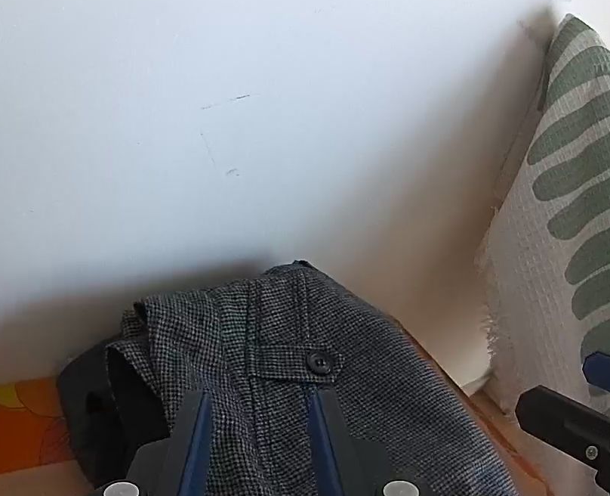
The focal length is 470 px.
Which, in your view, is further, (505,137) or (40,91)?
(505,137)

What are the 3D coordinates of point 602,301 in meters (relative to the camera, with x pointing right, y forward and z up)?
(0.304, 0.402, -0.047)

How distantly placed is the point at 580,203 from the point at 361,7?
0.940ft

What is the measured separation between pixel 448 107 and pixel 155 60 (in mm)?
272

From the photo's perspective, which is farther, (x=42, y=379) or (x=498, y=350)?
(x=498, y=350)

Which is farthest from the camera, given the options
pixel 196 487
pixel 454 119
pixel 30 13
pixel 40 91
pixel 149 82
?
pixel 454 119

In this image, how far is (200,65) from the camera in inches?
10.18

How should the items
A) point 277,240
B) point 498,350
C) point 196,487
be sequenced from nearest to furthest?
point 196,487
point 277,240
point 498,350

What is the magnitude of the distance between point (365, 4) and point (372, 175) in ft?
0.491

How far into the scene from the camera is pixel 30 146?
0.224 metres

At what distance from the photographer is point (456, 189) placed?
483mm

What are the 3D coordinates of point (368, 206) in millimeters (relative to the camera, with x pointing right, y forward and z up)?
(57, 418, 38)

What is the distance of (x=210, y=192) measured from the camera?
1.035ft

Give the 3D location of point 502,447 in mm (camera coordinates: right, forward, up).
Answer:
(214, 431, -205)

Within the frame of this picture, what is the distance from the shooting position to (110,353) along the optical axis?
0.830ft

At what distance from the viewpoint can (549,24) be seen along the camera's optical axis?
0.423m

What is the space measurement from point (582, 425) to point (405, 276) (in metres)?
0.387

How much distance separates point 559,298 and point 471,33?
0.266 meters

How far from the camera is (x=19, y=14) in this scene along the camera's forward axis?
0.181 metres

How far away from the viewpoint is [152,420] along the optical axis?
230 mm

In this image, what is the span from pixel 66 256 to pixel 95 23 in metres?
0.149

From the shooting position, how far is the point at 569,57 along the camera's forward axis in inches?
15.94

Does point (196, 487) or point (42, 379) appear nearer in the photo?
point (196, 487)
